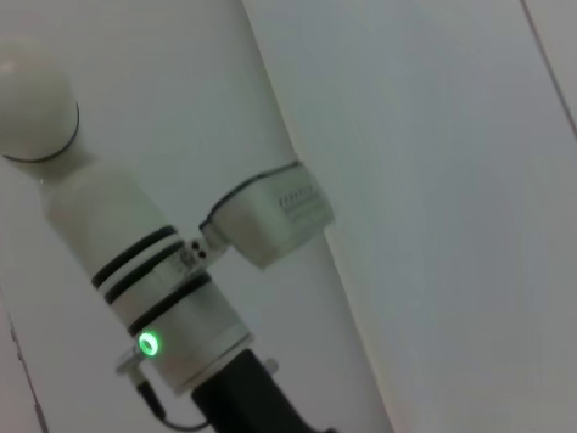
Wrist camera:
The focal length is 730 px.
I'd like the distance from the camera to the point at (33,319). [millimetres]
762 millimetres.
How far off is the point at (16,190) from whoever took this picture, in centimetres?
Roughly 77.7 centimetres.
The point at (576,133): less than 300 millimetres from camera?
No.
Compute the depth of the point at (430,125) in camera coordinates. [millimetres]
Roughly 731 millimetres from the viewpoint.
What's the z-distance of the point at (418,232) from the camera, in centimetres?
Maybe 79.1 centimetres.
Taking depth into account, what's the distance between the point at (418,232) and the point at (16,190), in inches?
16.9 inches
